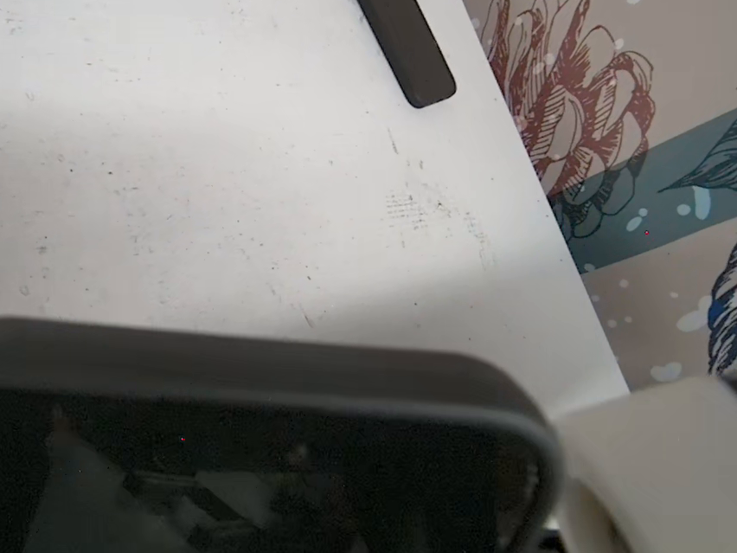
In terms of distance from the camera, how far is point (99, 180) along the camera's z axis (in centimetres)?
28.3

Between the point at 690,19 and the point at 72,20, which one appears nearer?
the point at 72,20

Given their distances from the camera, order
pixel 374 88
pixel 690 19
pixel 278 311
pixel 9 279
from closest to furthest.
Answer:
pixel 9 279 → pixel 278 311 → pixel 374 88 → pixel 690 19

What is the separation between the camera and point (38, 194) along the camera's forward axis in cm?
25.4

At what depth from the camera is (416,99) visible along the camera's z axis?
1.767 feet

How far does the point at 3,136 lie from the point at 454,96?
438 millimetres

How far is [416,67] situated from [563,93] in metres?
0.230

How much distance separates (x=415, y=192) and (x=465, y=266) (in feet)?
0.230

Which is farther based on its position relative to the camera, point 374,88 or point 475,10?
point 475,10

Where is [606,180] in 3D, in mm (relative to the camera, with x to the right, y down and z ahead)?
(226, -90, 704)

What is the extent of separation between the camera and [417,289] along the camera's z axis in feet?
1.505

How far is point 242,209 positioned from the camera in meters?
0.353

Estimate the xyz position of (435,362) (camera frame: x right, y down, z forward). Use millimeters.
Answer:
(6, 9, 68)

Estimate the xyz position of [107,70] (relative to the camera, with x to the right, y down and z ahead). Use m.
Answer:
(-0.146, -0.110, 0.309)

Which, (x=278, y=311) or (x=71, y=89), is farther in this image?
(x=278, y=311)

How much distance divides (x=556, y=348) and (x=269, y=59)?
13.50 inches

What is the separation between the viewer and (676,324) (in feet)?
2.261

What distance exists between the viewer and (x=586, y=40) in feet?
2.272

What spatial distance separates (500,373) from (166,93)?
0.319 m

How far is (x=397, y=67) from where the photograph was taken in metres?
0.536

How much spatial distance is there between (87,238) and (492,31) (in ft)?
1.962

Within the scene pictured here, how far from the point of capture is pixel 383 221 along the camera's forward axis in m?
0.456

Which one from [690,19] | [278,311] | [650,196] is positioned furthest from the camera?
[650,196]
